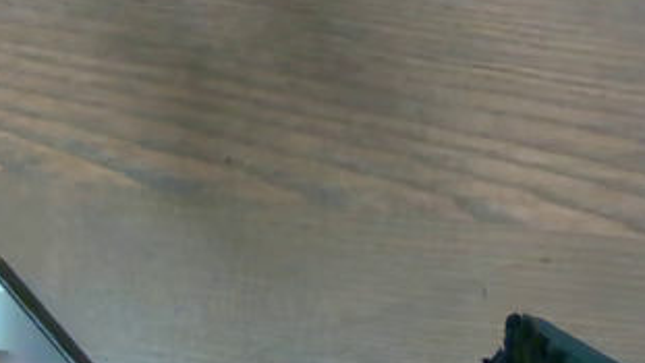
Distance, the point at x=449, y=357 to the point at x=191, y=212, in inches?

approx. 5.8 in

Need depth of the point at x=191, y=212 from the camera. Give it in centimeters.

approx. 34.8 cm

